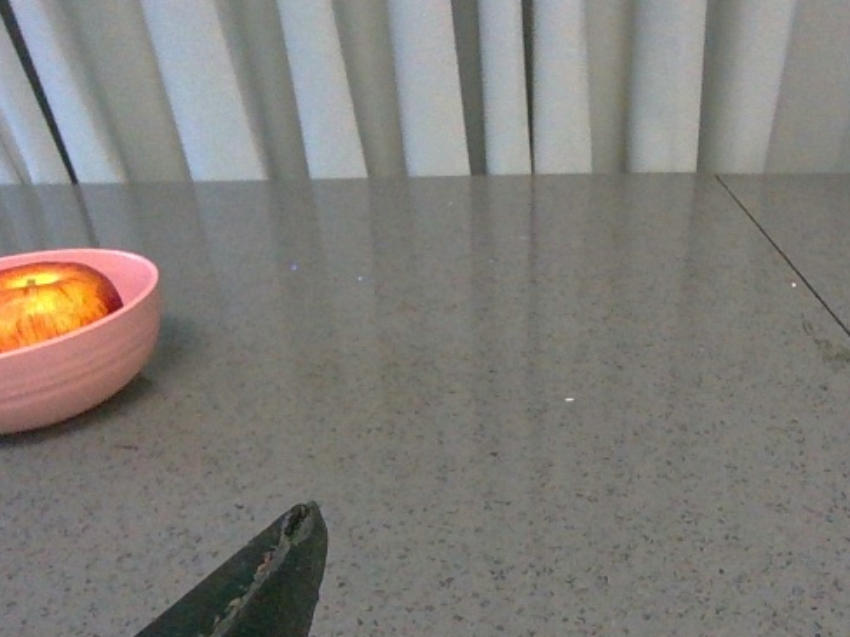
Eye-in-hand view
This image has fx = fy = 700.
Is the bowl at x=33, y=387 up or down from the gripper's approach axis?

down

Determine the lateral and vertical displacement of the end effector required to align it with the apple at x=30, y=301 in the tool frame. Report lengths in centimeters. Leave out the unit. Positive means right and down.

-23.7, 6.4

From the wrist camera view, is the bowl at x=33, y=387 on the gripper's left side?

yes

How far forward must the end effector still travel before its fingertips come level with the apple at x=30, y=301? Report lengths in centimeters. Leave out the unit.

21.0

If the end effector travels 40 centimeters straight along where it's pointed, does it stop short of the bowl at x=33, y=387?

no

